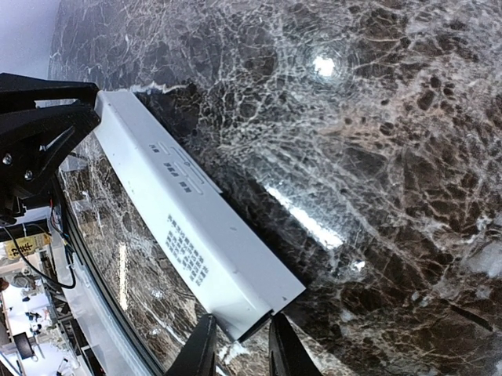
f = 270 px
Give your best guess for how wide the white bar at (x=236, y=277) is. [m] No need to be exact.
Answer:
About 0.03 m.
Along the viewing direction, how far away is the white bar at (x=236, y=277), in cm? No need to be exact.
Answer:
About 8 cm.
